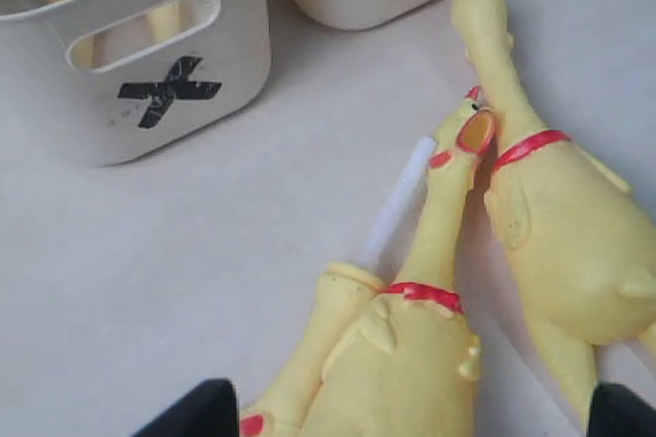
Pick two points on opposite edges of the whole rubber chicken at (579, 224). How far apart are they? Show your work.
Real size ≈ 7.4 cm
Endpoints: (507, 250), (636, 205)
Size in pixels = sqrt((636 - 507)^2 + (250 - 205)^2) = 137 px
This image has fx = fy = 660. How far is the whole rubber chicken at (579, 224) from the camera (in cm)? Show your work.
Depth = focal length * real size / size in pixels = 660 * 7.4 / 137 = 35.6 cm
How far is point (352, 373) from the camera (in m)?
0.321
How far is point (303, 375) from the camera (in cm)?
35.5
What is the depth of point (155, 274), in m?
0.403
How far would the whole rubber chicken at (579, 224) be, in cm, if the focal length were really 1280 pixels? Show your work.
Depth = focal length * real size / size in pixels = 1280 * 7.4 / 137 = 69.1 cm
